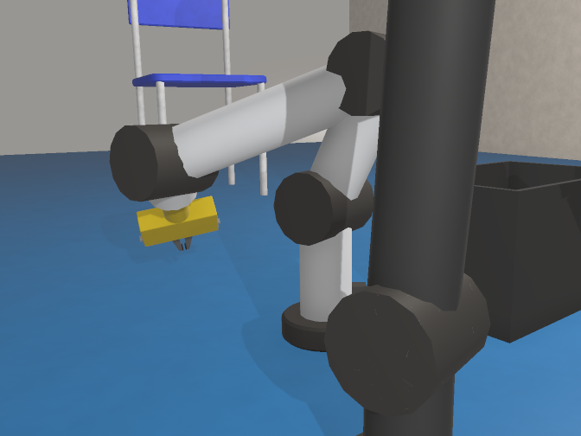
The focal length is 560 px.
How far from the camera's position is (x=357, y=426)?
0.594 m

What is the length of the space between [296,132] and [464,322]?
14.78 inches

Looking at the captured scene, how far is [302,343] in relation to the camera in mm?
785

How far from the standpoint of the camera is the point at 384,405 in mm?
414

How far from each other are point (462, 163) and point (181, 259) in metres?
0.978

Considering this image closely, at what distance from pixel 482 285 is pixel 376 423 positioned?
0.435m

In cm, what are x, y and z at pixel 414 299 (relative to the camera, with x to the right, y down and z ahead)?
(9.0, 5.9, 40.2)

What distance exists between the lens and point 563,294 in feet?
2.837

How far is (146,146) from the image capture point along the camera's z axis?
0.721 meters

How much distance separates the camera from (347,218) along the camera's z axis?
764mm

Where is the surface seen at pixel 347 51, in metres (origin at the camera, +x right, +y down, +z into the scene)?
(0.070, -0.202, 0.677)

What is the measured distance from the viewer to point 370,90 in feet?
2.187

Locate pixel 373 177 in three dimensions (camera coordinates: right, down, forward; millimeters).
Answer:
(403, -196, 2718)

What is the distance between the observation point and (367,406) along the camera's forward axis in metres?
0.424

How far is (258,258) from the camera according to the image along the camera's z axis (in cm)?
128.2

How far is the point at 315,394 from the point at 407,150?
1.256ft

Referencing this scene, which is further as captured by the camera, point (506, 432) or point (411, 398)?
point (506, 432)

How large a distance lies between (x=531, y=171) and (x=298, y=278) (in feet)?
1.711

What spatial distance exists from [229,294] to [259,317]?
137mm
